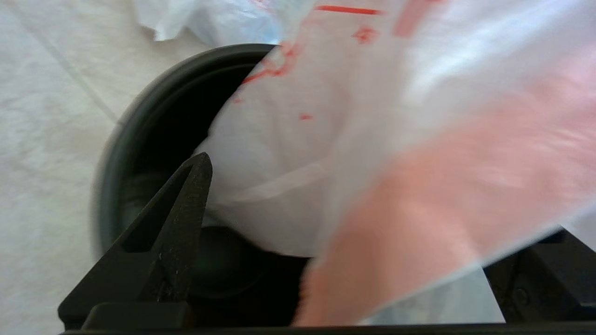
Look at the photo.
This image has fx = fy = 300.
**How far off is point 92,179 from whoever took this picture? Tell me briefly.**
Roughly 39.3 centimetres from the viewpoint.

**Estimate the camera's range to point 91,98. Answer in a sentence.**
The camera is 41.3 centimetres from point 91,98.

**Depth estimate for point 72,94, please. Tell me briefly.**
Approximately 40.2 centimetres.

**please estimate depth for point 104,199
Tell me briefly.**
Approximately 16.3 centimetres.

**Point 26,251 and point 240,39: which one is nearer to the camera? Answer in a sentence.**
Point 26,251 is nearer the lens.

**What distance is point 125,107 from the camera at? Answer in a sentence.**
It's about 43.2 centimetres away.

